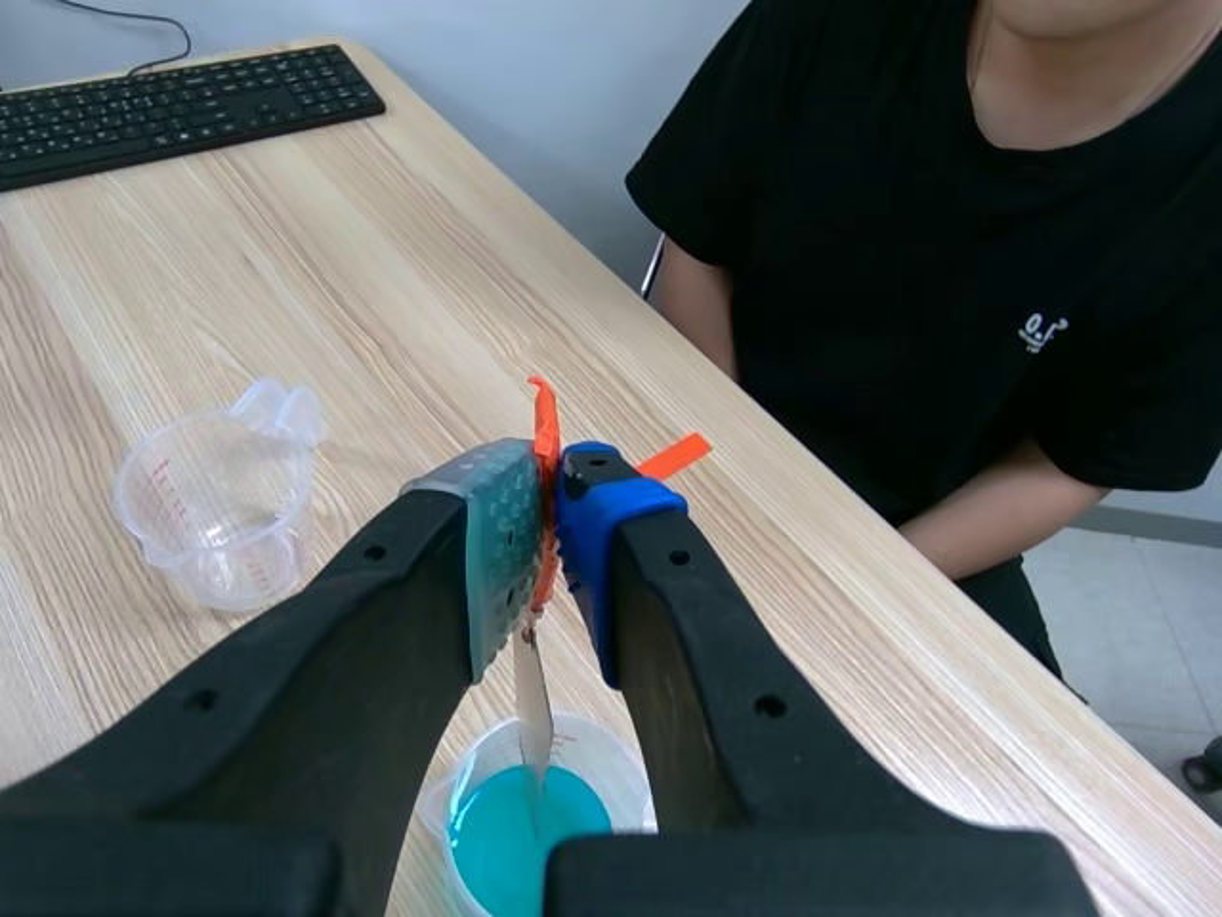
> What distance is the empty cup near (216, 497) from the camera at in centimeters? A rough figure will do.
The distance from the camera to the empty cup near (216, 497) is 45 cm.
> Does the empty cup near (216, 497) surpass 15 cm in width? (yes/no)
No.
